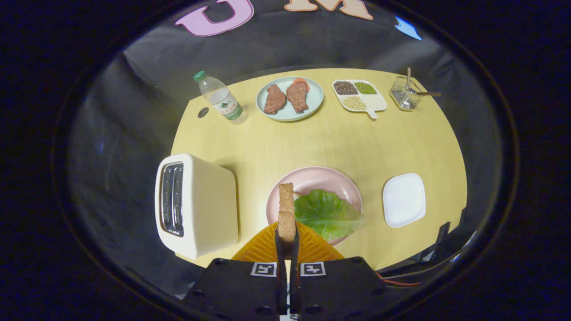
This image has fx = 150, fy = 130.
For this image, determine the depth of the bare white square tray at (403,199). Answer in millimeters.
275 millimetres
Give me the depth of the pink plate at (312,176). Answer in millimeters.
332 millimetres
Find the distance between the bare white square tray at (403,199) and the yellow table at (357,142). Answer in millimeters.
215 millimetres
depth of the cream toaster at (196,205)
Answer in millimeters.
203 millimetres
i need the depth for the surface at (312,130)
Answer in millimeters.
388 millimetres
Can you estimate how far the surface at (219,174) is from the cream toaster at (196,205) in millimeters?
106 millimetres
